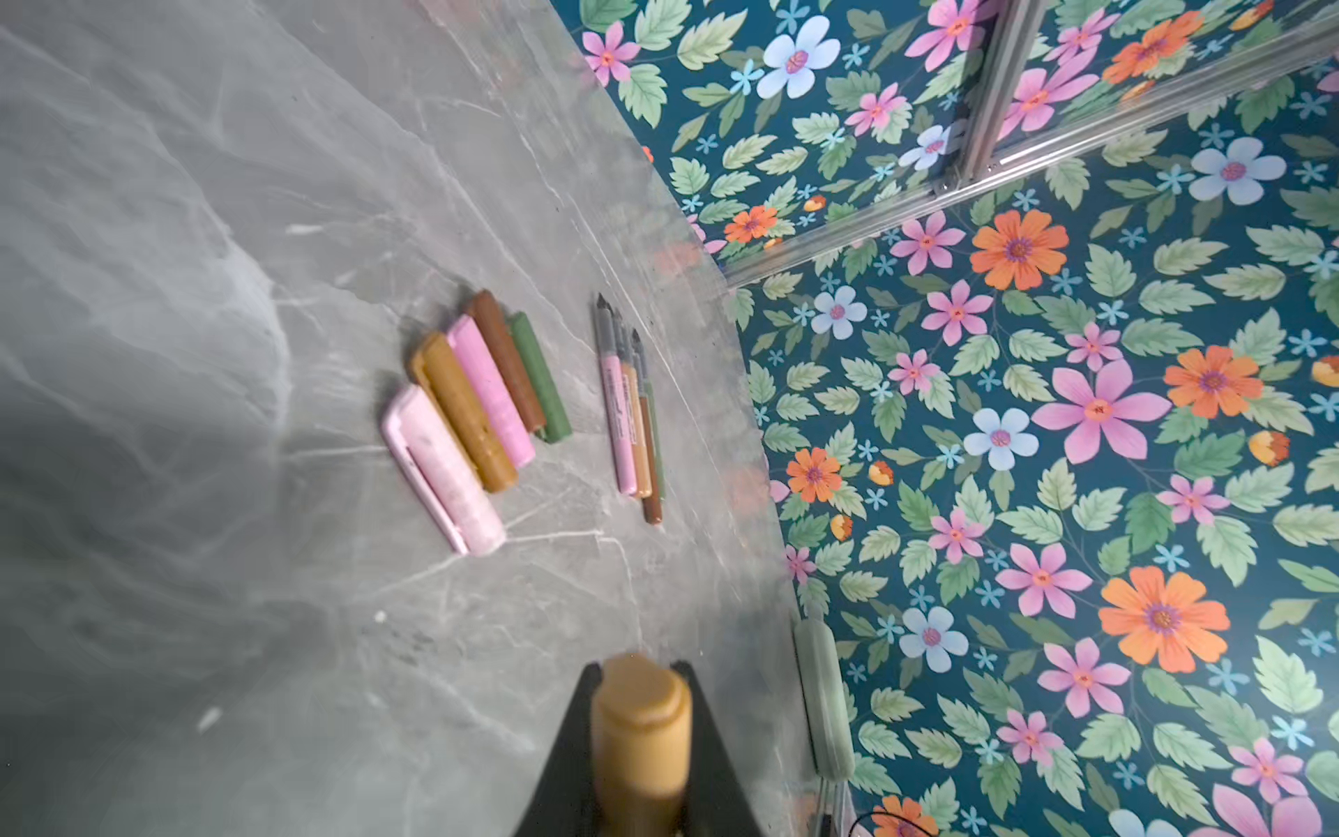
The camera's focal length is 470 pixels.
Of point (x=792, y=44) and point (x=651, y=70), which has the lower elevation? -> point (x=651, y=70)
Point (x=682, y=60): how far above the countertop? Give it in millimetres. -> about 68 millimeters
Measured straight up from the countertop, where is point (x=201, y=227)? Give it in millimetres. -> about 0 millimeters
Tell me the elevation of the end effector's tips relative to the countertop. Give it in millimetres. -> about 80 millimeters
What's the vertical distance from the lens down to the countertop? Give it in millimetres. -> about 129 millimeters
